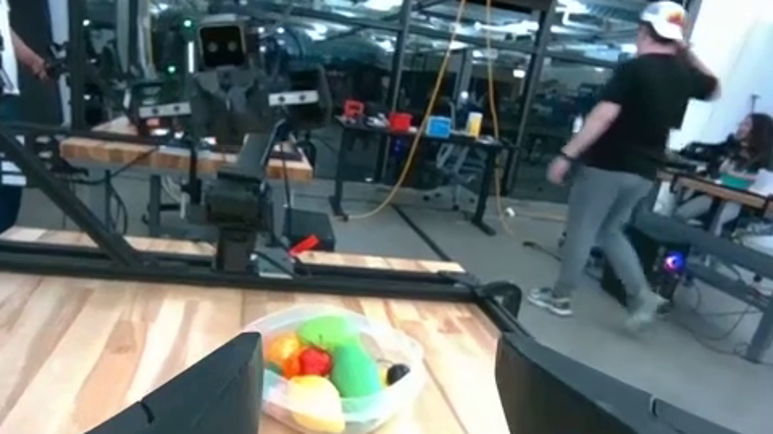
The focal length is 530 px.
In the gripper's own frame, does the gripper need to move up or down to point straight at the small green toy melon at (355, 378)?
down
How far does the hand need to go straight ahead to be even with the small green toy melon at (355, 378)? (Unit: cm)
30.2 cm
